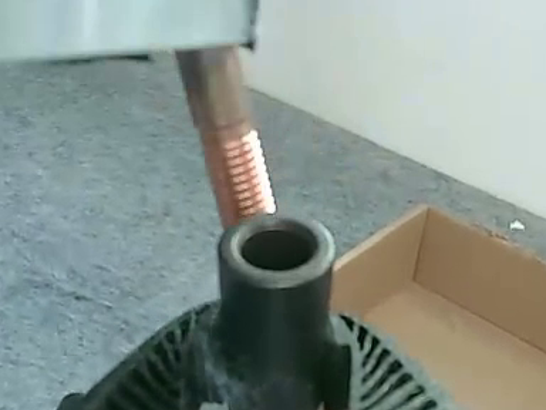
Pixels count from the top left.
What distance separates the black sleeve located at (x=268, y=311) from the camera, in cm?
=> Looks like 9.6 cm.
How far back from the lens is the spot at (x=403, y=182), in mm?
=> Its depth is about 488 mm.
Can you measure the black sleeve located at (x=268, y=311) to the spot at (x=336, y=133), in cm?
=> Around 46.8 cm, point to point.
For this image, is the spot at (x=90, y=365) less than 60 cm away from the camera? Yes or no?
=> Yes.
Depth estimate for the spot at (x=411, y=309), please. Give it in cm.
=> It's roughly 35.1 cm from the lens.
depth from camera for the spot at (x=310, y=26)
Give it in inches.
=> Roughly 21.9 in from the viewpoint.
